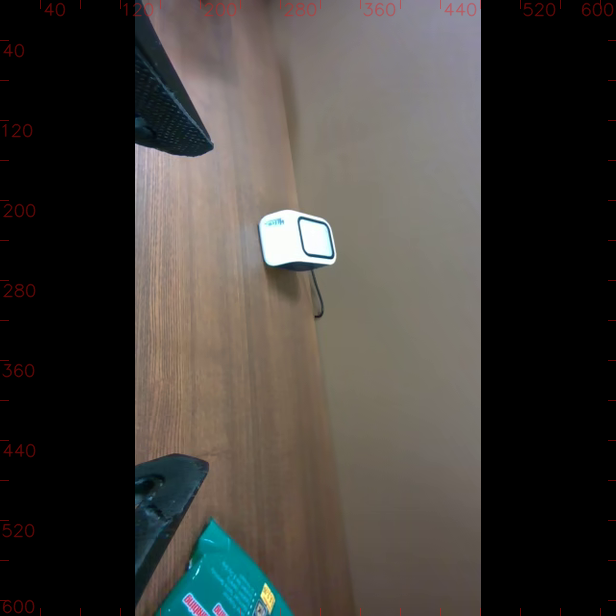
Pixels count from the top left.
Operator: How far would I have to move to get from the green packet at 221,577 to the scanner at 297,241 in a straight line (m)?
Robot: 0.424 meters.
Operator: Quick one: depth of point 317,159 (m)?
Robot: 0.716 meters.
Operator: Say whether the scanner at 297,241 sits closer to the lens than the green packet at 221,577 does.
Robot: No.
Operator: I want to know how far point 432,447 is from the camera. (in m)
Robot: 0.521 meters.
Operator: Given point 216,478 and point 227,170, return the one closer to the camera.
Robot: Point 216,478.
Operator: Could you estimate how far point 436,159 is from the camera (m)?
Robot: 0.589 meters.
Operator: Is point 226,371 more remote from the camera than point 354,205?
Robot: No.
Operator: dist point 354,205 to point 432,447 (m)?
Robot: 0.480 meters.
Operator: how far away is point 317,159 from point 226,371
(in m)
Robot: 0.546 meters.
